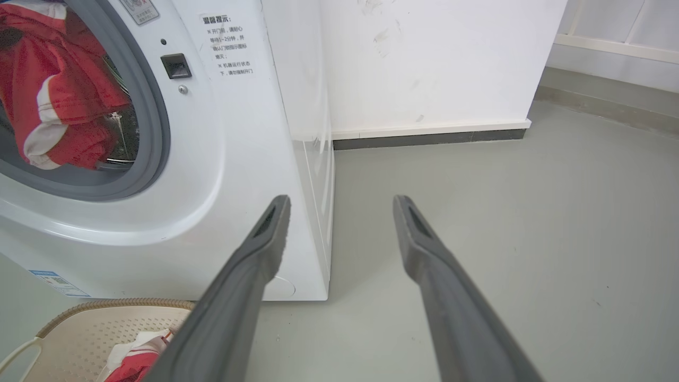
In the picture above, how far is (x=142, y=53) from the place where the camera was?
241 millimetres

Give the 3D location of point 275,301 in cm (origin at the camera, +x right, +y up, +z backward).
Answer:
(-13.0, -23.1, -53.2)

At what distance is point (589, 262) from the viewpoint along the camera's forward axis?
21.75 inches

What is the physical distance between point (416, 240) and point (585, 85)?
1508 millimetres

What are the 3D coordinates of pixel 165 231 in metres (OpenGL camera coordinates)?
(-0.266, -0.066, -0.397)

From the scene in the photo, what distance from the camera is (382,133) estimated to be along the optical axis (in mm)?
925

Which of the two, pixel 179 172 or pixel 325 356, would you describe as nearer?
pixel 179 172

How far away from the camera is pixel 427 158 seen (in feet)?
2.94

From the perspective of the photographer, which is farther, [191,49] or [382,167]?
[382,167]

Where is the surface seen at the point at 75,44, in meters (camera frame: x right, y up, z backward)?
(-0.284, 0.156, -0.265)

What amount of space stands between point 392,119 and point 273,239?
874mm

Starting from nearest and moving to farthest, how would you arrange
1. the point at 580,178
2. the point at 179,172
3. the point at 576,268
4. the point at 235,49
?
the point at 235,49, the point at 179,172, the point at 576,268, the point at 580,178

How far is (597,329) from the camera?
454 mm

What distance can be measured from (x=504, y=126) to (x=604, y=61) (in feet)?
2.25

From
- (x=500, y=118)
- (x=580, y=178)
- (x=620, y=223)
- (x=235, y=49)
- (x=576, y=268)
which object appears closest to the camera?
(x=235, y=49)

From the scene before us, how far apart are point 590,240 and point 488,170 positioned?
0.31 meters

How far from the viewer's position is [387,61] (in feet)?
2.53

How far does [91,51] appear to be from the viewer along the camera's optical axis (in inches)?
10.93

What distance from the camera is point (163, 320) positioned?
0.44 meters

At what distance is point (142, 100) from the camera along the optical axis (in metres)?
0.27

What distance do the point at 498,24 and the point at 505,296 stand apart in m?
0.69

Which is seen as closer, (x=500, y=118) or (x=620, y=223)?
(x=620, y=223)

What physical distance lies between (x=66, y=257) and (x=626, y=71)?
1.90m
